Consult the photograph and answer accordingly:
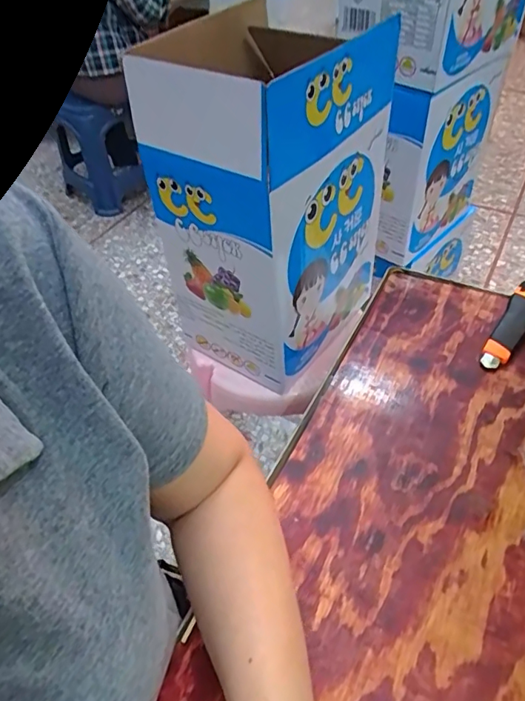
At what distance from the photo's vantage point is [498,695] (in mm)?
381

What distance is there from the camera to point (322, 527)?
1.609ft

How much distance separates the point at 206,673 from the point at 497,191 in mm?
2245

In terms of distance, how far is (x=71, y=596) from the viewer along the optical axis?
21.6 centimetres

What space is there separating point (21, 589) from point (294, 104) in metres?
0.56

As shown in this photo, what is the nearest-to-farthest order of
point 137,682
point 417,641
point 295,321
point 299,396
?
point 137,682 → point 417,641 → point 295,321 → point 299,396

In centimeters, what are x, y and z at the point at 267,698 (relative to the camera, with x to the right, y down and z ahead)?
(0.3, 19.0, 27.8)

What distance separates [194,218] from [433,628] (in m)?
0.55

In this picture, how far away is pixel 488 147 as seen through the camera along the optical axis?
2.37 metres

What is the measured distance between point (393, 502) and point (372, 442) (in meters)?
0.07

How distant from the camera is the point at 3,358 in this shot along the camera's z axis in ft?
0.71

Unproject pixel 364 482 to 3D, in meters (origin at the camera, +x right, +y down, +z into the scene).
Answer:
(0.102, 0.132, 0.508)

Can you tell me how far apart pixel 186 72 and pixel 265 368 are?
43.6cm

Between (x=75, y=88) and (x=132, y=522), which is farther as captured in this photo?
(x=75, y=88)

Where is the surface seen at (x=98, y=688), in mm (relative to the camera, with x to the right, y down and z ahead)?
(-69, 143, 215)

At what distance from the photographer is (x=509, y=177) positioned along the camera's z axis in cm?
226.4

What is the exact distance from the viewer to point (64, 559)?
0.721 ft

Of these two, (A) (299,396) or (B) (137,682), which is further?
(A) (299,396)

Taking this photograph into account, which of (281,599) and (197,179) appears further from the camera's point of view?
(197,179)

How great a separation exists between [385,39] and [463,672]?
29.07 inches

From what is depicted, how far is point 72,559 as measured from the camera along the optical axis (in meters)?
0.22

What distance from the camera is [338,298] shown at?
88.0 centimetres

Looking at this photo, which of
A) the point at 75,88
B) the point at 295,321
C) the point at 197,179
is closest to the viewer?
the point at 197,179
